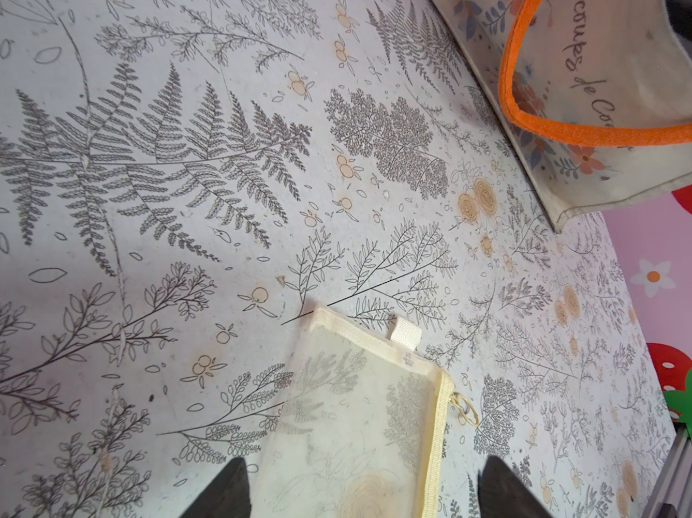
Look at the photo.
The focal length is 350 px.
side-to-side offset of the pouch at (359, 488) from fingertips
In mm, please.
6 to the left

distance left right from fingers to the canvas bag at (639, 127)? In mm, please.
221 to the right

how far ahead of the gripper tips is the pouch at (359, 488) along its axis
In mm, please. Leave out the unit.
55

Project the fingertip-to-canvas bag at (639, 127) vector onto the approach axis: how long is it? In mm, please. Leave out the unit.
242

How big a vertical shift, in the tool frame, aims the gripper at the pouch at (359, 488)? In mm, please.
93 down

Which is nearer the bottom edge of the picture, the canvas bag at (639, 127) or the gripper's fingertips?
the gripper's fingertips

